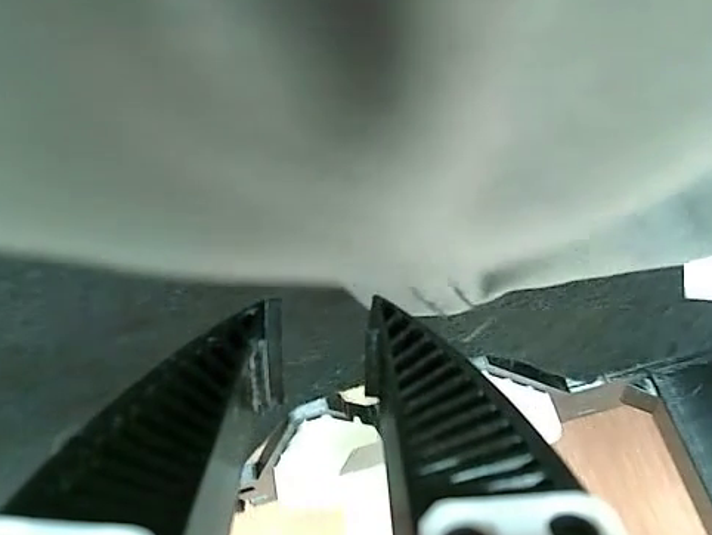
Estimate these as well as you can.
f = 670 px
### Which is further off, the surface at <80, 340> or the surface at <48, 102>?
The surface at <80, 340>.

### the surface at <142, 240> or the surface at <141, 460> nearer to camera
The surface at <141, 460>.

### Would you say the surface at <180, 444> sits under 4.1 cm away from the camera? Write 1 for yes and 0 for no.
0

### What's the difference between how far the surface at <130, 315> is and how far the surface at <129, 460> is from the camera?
8.1 cm.

